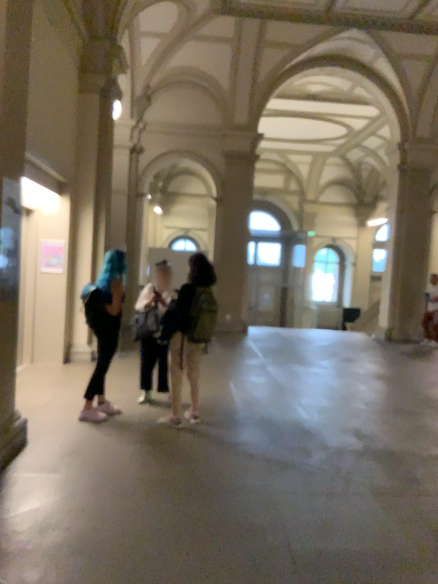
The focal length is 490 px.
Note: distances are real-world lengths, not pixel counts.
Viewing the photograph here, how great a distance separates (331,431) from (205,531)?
219 cm

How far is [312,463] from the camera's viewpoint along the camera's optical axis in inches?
156

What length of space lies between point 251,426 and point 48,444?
6.09 ft

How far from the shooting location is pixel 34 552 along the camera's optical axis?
8.32 feet

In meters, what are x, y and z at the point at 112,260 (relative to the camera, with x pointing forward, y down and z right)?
(4.82, -0.29, -1.05)

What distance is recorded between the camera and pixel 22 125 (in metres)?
3.66

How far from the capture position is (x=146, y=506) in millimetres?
3115

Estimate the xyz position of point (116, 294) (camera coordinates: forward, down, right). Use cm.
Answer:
(472, 4, -99)

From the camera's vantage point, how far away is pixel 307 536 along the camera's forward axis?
2.88 metres

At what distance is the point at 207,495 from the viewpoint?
3.33 meters

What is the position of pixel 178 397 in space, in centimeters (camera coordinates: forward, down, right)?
(485, 105, -41)

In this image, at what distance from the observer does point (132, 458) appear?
3855mm

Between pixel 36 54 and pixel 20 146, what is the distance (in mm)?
1780

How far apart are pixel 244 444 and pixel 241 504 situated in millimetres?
1069

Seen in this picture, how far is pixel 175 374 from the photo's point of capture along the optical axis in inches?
190

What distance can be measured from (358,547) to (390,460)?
144 cm

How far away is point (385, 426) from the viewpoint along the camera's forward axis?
16.2 feet
